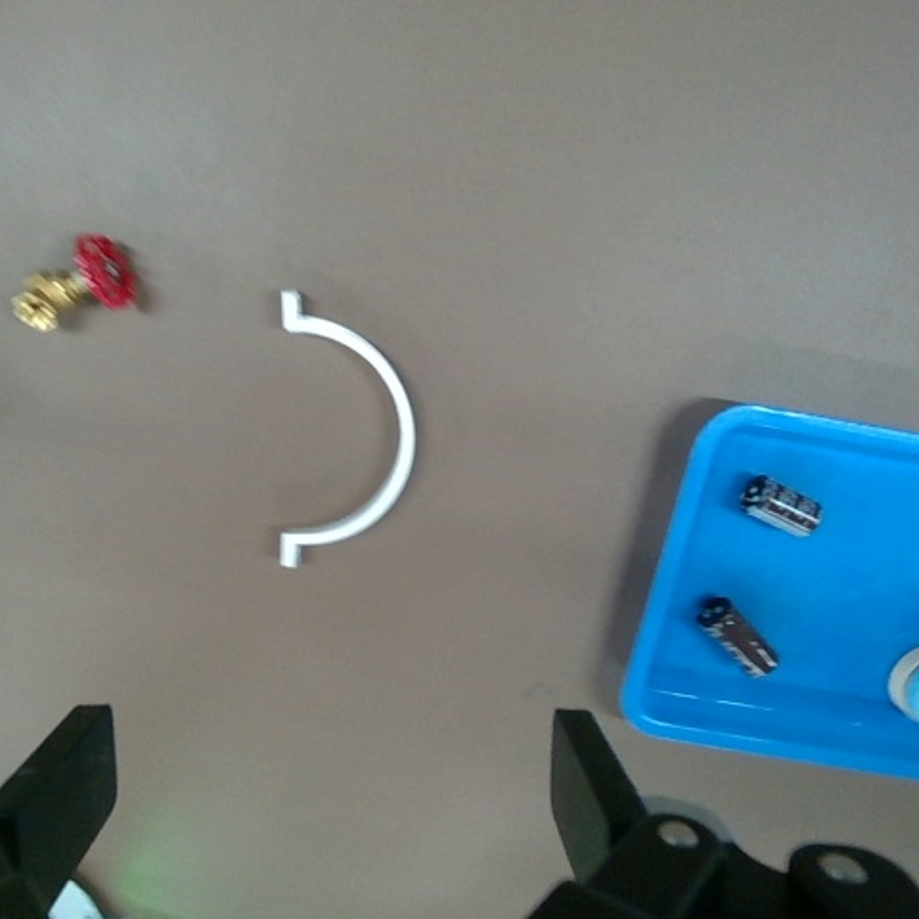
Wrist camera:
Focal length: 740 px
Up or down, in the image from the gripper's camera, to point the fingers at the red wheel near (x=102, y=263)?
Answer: up
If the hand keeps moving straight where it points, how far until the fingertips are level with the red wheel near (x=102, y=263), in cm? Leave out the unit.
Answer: 33.4
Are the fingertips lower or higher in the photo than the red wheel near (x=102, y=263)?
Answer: Lower.
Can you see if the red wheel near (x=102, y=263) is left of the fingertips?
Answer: Yes.
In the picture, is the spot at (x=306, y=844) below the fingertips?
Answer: Yes.
